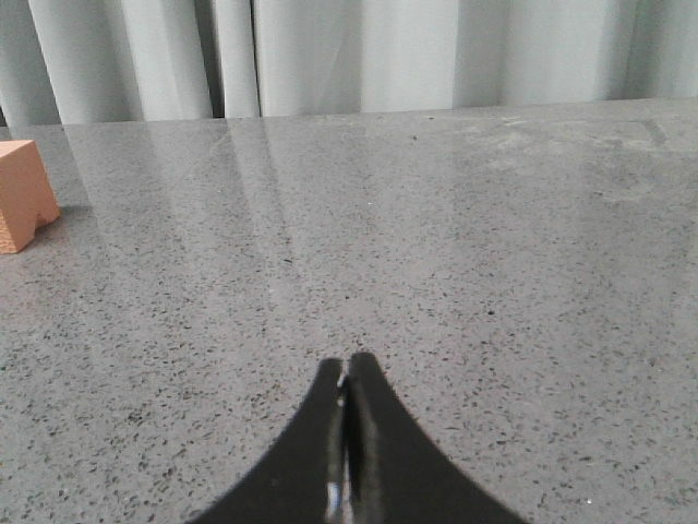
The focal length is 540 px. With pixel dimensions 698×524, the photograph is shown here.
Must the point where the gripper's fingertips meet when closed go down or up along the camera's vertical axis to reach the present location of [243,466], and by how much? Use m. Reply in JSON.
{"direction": "down", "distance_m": 0.046}

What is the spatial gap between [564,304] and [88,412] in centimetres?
22.5

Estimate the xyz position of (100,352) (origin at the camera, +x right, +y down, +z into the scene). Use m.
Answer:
(-0.118, 0.049, 0.261)

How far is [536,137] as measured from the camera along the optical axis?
1.683 feet

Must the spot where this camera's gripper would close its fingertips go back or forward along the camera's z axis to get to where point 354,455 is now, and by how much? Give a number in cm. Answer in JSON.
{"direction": "back", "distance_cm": 2.4}

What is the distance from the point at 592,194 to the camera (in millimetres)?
387

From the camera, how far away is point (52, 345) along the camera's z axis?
0.268m

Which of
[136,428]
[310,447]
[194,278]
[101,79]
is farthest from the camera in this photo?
[101,79]

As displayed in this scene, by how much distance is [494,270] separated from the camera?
30.4cm

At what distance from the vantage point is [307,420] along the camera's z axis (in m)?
0.085

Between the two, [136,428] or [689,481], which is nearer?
[689,481]

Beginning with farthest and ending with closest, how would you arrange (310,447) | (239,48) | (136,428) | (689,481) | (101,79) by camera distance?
(101,79), (239,48), (136,428), (689,481), (310,447)

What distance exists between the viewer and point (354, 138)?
0.553 m

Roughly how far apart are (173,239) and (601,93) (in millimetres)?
506

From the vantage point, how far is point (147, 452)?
203 millimetres

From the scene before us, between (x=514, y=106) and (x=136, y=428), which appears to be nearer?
(x=136, y=428)

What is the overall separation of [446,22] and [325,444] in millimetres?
583

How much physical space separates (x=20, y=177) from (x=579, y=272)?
361 millimetres

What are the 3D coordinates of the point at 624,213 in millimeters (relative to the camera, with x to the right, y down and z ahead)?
(184, -24, 357)

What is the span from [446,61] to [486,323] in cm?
42.3

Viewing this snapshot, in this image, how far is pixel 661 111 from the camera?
0.561 metres

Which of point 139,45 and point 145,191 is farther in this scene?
point 139,45

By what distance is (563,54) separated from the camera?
23.52 inches

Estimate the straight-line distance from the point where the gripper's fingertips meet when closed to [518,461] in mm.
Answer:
102

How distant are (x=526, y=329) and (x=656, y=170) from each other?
24.5cm

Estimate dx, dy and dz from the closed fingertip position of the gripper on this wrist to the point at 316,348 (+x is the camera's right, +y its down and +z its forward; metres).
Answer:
(-0.016, 0.015, 0.135)

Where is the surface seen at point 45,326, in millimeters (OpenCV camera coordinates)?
(-157, 40, 283)
